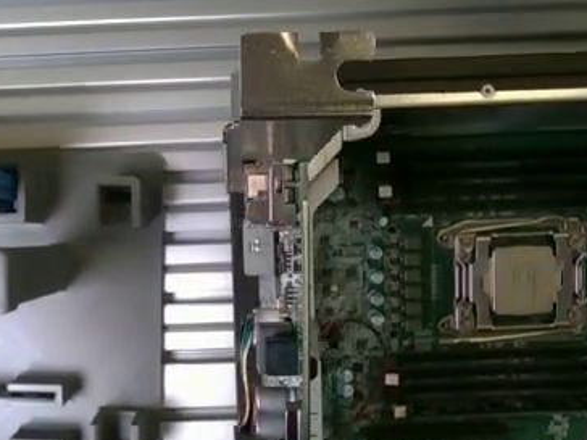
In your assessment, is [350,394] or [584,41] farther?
[584,41]

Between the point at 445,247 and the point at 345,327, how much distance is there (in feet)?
0.263

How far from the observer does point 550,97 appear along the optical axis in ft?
0.871

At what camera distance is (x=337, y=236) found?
1.333ft

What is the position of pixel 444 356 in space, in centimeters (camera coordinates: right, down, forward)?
(9.4, 8.7, 40.9)

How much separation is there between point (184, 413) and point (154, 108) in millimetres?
202

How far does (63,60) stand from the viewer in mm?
406

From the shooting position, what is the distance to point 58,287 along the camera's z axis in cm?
38.5

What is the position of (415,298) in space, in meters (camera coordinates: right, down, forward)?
(0.075, 0.050, 0.405)

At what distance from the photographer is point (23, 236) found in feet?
1.295

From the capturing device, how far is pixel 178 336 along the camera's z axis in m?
0.412

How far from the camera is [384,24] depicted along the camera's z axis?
42.7 centimetres

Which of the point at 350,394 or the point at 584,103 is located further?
the point at 350,394

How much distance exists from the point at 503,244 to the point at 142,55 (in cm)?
25.8

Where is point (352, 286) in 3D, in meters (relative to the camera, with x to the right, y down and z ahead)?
(0.036, 0.042, 0.406)

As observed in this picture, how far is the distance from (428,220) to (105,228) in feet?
0.675

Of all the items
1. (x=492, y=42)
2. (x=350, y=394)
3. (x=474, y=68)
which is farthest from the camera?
(x=492, y=42)

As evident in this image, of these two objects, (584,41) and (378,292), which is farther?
(584,41)

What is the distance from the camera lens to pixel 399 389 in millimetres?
393

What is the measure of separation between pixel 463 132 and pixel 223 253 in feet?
0.552

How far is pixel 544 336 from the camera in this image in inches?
16.35

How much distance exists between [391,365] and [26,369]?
0.234 metres

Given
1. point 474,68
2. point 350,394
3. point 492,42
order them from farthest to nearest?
point 492,42
point 350,394
point 474,68
